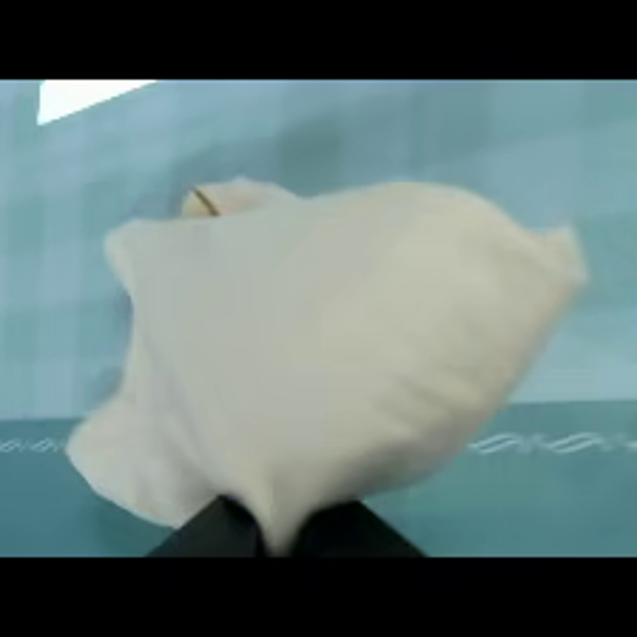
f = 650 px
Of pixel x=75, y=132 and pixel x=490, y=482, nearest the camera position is pixel x=490, y=482.
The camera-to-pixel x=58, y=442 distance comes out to 45.2cm.
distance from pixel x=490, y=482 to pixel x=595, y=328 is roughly 8.4cm
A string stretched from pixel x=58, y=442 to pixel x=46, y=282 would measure 11.7cm.
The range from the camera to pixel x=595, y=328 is 28.6cm.
